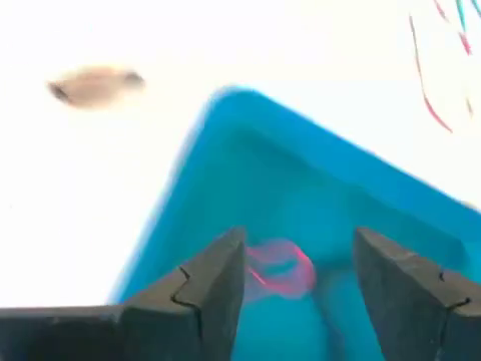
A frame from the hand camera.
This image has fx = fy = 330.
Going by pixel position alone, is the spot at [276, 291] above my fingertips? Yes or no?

No.

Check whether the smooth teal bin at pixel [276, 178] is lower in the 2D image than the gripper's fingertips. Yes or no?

No.

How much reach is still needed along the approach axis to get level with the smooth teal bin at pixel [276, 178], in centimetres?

Looks like 12.3 cm.

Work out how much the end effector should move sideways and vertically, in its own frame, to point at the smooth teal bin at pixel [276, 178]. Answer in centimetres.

Go 0.7 cm left and 2.1 cm down.

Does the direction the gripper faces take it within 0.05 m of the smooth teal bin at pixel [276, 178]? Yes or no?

Yes

